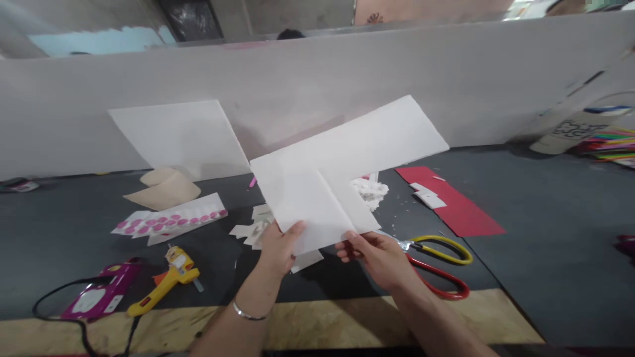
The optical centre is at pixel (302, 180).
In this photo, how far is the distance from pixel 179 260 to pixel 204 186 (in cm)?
29.9

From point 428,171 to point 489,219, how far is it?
21.3 cm

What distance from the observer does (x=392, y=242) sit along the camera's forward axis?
0.248 meters

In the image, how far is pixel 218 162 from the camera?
52.5 cm

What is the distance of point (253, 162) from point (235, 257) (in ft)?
0.877

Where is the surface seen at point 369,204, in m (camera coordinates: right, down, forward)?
(0.173, 0.082, 0.412)

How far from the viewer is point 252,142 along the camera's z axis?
530 mm

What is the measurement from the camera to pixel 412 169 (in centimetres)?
53.3

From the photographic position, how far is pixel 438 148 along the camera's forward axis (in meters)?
0.269

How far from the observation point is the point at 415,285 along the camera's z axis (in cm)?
21.1

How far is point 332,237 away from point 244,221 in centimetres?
24.4

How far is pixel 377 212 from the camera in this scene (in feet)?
1.331

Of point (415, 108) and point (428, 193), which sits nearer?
point (415, 108)

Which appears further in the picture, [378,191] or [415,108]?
[378,191]

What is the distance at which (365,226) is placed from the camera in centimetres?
26.5

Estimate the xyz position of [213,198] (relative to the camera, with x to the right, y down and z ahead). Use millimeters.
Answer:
(-271, 71, 487)

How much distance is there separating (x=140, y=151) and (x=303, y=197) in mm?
544

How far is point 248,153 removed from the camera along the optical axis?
0.548m

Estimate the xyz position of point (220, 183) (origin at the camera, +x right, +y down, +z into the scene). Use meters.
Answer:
(-0.284, 0.011, 0.554)

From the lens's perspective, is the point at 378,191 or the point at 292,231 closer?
the point at 292,231

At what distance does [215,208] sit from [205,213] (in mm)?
32
